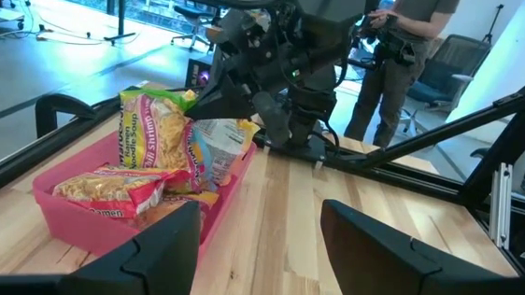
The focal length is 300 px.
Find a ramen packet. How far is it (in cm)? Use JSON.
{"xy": [163, 144], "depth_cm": 35.9}
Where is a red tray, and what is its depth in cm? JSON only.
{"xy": [88, 230], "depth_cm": 29.7}
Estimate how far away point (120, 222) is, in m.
0.280
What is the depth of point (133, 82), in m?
2.980
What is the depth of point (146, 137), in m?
0.362
